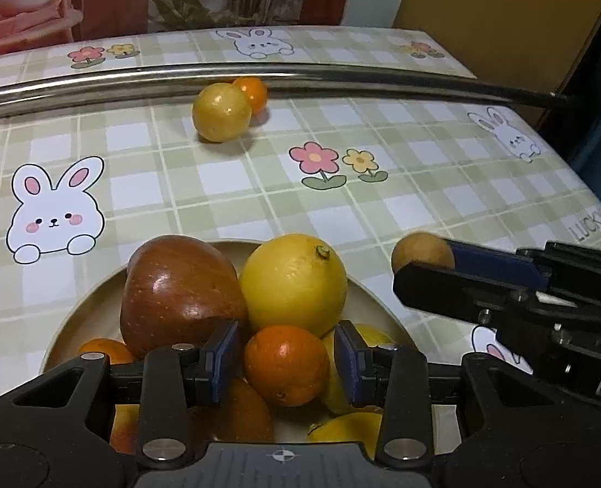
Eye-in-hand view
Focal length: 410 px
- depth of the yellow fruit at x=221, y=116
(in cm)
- approx. 28.4 cm
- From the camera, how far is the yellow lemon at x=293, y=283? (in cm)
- approx. 17.8 cm
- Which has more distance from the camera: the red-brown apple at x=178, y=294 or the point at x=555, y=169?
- the point at x=555, y=169
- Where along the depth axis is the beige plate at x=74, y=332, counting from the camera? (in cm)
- approx. 17.2 cm
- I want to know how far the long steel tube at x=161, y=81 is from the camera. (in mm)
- approx. 313 mm
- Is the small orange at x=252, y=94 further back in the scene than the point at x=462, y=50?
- no
